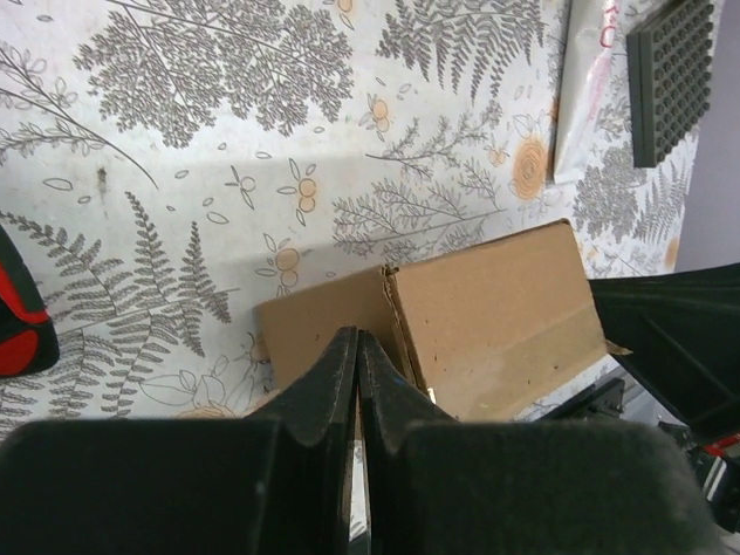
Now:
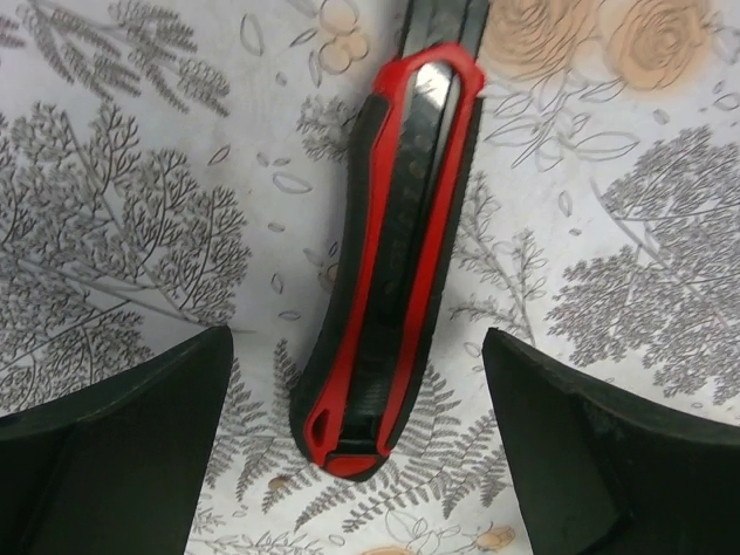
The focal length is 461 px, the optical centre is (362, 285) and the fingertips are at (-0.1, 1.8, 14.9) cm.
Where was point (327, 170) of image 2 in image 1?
out of view
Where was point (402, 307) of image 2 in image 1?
out of view
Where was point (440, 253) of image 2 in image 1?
out of view
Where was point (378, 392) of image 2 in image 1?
out of view
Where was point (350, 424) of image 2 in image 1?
out of view
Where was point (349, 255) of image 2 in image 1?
out of view
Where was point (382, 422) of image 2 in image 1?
out of view
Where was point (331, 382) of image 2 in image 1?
out of view
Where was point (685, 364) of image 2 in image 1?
[272, 99]
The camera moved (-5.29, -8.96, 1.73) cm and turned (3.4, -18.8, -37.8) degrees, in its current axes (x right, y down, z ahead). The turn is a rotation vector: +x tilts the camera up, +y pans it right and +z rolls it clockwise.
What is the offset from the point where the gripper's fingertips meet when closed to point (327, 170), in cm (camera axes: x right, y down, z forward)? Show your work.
Same point in image 1: out of view, so can't triangulate
Depth by eye ≈ 13.2 cm
Right of the camera = (x − centre x) × depth ÷ focal length = (327 − 362) × 13.2 ÷ 461 = -1.0 cm
Down from the camera = (y − centre y) × depth ÷ focal length = (170 − 285) × 13.2 ÷ 461 = -3.3 cm
From the fingertips = (right, down, depth) − fingertips = (-1.0, -3.3, 13.2) − (-0.1, 1.8, 14.9) = (-0.9, -5.1, -1.7) cm
If I closed now, would that point be between the fingertips? no
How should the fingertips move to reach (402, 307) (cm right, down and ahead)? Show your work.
Same point in image 1: out of view, so can't triangulate
Depth by eye ≈ 13.7 cm
Right of the camera = (x − centre x) × depth ÷ focal length = (402 − 362) × 13.7 ÷ 461 = 1.2 cm
Down from the camera = (y − centre y) × depth ÷ focal length = (307 − 285) × 13.7 ÷ 461 = 0.7 cm
From the fingertips = (right, down, depth) − fingertips = (1.2, 0.7, 13.7) − (-0.1, 1.8, 14.9) = (1.3, -1.1, -1.2) cm
If I closed now, would that point be between the fingertips? maybe
